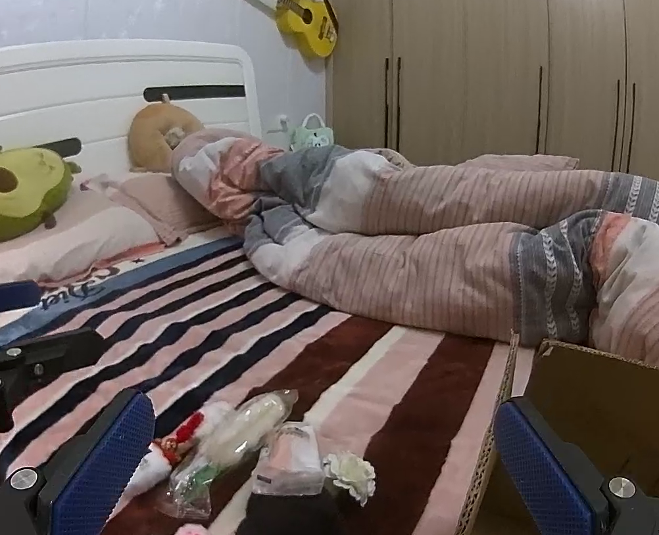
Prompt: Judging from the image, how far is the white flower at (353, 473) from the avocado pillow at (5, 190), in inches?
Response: 37.4

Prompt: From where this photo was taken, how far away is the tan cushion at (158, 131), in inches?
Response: 48.1

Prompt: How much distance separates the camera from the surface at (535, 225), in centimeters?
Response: 55.9

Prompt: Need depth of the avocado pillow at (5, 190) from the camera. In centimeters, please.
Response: 71.5

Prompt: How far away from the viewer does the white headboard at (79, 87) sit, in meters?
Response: 1.001

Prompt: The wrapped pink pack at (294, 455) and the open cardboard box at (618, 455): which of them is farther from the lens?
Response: wrapped pink pack

